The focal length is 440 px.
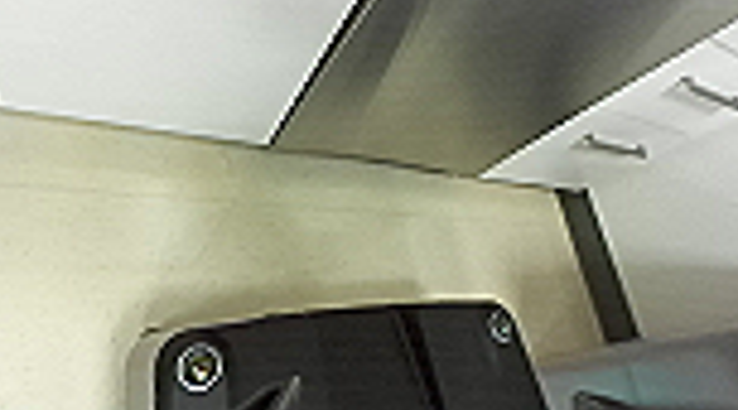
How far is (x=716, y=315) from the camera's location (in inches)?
45.39

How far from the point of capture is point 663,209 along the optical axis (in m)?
1.269

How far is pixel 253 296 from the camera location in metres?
0.906

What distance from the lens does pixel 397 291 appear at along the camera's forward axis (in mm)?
1090

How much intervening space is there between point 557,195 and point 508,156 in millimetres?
555

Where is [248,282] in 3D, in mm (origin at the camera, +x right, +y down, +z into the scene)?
(-254, 163, 912)

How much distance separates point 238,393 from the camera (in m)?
0.552

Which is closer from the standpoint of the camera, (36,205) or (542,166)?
(36,205)

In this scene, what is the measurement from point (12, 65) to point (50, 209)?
264 millimetres

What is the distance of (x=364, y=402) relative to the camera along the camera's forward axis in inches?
25.69

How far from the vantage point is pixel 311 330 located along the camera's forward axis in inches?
24.98

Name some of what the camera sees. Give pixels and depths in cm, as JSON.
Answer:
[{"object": "beige floor", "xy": [195, 229], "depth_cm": 90.1}]

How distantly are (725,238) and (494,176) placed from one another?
0.591 m

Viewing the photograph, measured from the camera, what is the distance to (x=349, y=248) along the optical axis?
1.069 meters

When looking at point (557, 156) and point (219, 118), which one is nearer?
point (219, 118)

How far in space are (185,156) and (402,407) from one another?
0.677 metres

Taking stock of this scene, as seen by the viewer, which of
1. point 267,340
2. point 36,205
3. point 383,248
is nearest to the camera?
point 267,340

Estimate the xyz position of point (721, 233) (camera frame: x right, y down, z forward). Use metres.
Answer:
(0.904, 0.075, 1.149)
